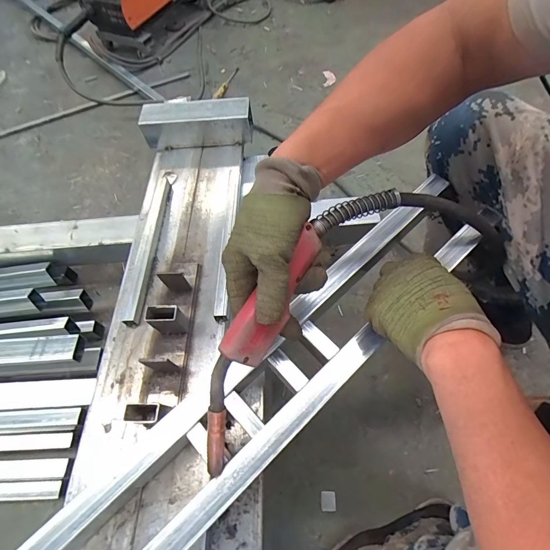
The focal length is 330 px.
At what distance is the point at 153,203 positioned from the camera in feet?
1.940

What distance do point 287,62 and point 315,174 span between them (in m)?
1.162

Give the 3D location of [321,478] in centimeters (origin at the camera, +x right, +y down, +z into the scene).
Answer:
(8.9, 38.6, 62.5)

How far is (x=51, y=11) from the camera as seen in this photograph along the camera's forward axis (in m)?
1.302

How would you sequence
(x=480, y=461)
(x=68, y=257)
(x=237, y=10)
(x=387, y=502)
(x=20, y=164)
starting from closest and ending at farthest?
(x=480, y=461) < (x=387, y=502) < (x=68, y=257) < (x=20, y=164) < (x=237, y=10)

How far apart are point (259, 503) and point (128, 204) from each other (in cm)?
85.1

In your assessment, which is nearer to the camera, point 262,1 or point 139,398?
point 139,398

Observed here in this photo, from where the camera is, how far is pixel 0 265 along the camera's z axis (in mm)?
748

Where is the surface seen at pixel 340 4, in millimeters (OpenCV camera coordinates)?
(275, -1134, 1384)

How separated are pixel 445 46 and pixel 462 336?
0.839 feet

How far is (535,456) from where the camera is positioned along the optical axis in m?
0.214

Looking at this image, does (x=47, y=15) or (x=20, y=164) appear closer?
(x=20, y=164)

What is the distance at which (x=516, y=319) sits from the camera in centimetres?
63.1

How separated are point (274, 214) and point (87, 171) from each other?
986mm

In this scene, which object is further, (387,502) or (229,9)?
(229,9)

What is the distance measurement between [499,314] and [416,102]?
0.496m

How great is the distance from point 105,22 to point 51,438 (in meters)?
1.306

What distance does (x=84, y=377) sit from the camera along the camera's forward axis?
673 millimetres

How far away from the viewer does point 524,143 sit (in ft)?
1.347

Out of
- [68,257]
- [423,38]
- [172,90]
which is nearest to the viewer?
[423,38]

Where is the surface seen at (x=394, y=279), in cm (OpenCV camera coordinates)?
(12.4, 0.5, 34.3)

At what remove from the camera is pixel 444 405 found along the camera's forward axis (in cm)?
26.1

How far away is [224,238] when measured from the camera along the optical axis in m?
0.524
